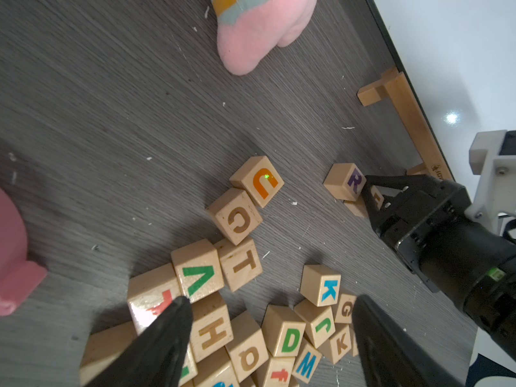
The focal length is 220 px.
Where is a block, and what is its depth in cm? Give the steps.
Location: (240, 262)
Opposite edges: (221, 267), (258, 255)
Apparent size = sqrt((258 - 221)^2 + (267 - 255)^2) = 39 px
Physical size: about 3.0 cm
Depth = focal length * physical size / apparent size = 220 * 3.0 / 39 = 16.9 cm
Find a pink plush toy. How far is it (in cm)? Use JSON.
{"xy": [257, 24], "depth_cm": 14.0}
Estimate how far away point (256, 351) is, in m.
0.177
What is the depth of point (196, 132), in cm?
17.4
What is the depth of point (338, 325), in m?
0.234
